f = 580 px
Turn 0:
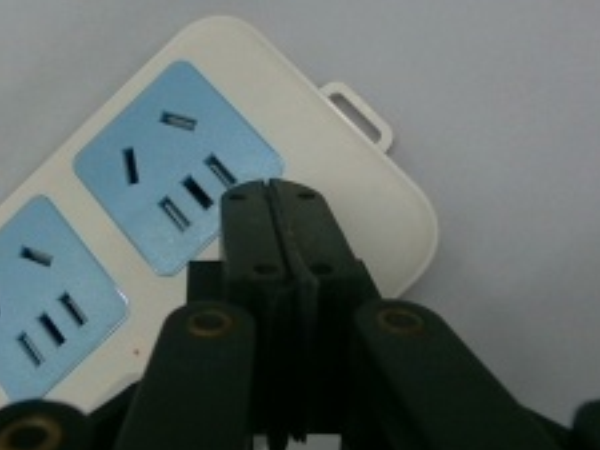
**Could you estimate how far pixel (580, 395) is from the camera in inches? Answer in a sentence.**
Its depth is about 5.2 inches.

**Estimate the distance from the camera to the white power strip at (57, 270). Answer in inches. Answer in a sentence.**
It's about 4.6 inches away.

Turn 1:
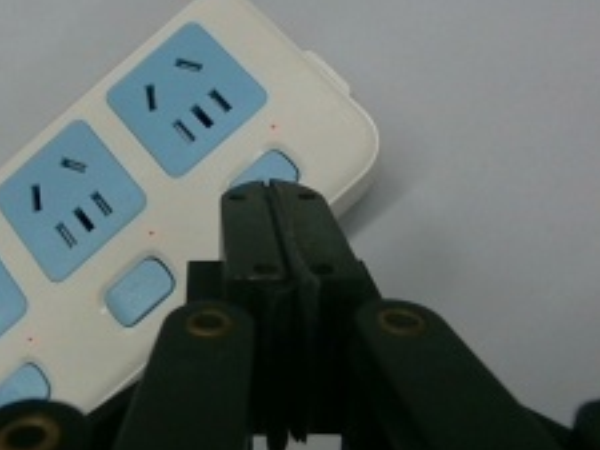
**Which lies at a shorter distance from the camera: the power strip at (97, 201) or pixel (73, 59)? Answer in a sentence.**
The power strip at (97, 201) is nearer the lens.

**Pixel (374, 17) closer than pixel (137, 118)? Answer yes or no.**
no

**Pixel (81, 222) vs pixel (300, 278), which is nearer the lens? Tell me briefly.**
Should be pixel (300, 278).

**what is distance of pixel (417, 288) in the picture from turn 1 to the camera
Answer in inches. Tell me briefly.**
6.7 inches.

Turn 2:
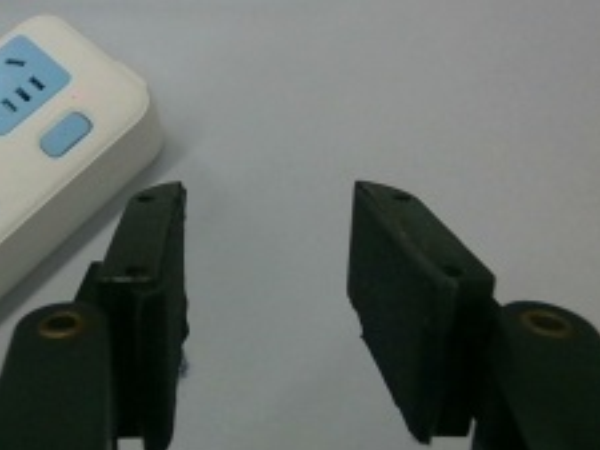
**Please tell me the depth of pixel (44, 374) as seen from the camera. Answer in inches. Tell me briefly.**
Roughly 2.4 inches from the viewpoint.

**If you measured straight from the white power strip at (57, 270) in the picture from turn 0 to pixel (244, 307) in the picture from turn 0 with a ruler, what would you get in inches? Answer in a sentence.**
It's about 2.3 inches.

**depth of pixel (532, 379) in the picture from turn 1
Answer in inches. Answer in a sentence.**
It's about 6.4 inches away.

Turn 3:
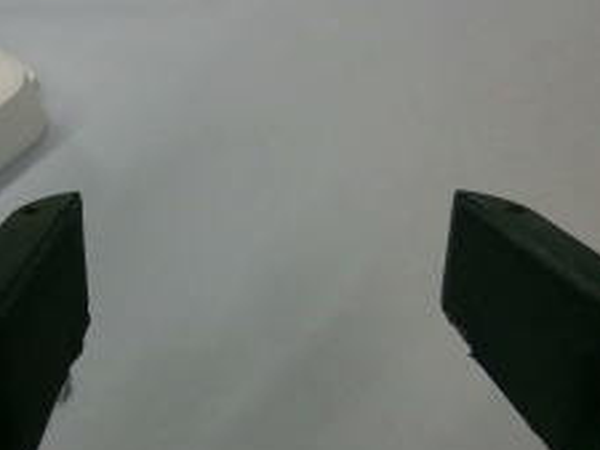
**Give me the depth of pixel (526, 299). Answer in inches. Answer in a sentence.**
Pixel (526, 299) sits about 3.4 inches away.

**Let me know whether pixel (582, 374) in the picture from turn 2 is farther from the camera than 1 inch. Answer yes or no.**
yes

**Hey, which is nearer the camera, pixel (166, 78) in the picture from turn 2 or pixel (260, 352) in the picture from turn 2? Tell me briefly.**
pixel (260, 352) in the picture from turn 2

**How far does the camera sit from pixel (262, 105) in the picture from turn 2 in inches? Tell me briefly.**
About 9.0 inches.

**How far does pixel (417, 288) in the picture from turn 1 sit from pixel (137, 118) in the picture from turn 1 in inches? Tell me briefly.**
About 3.6 inches, straight-line.

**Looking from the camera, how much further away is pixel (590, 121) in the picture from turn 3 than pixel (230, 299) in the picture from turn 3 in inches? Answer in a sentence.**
Pixel (590, 121) in the picture from turn 3 is farther by 1.7 inches.

